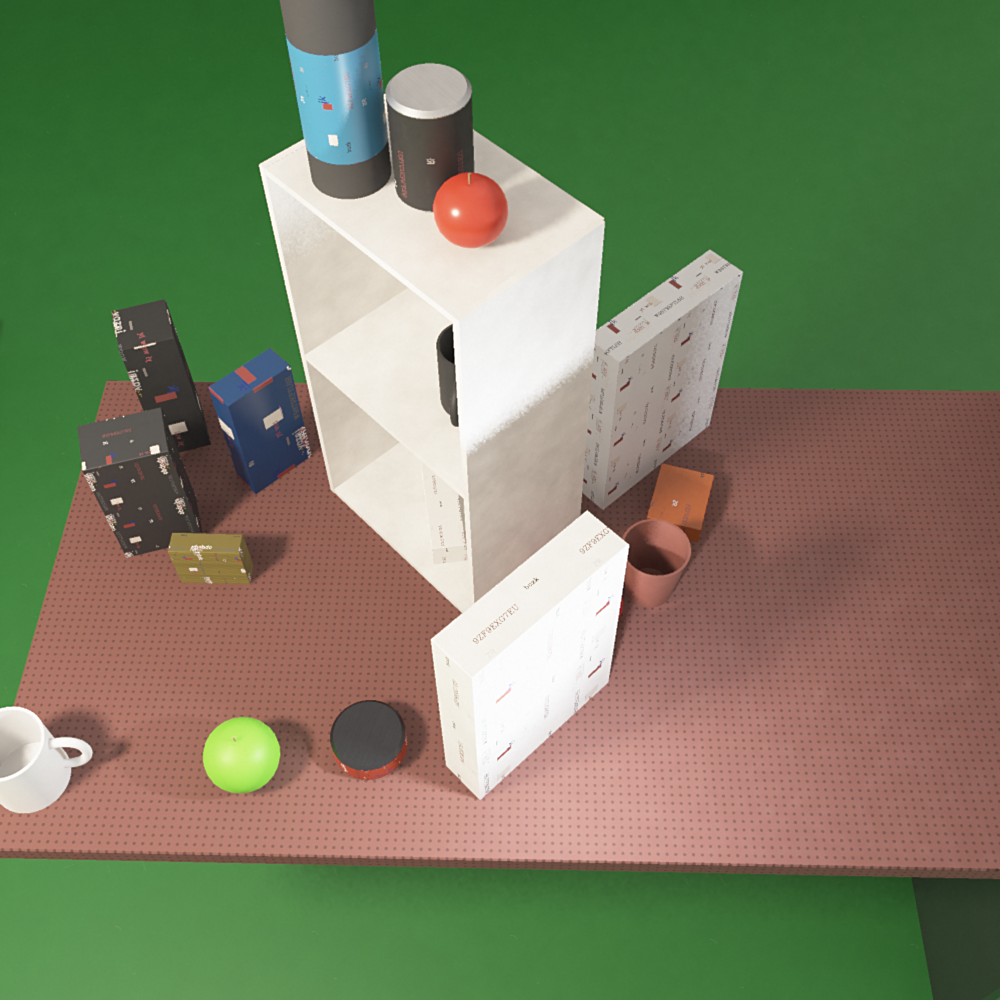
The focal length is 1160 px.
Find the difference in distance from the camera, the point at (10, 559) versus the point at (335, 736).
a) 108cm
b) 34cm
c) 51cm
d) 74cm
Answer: a
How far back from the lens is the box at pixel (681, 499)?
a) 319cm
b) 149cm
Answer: b
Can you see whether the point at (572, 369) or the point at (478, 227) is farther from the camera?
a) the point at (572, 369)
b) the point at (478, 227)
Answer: a
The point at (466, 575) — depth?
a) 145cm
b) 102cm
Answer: a
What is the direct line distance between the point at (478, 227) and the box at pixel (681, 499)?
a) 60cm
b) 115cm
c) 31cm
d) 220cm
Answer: a
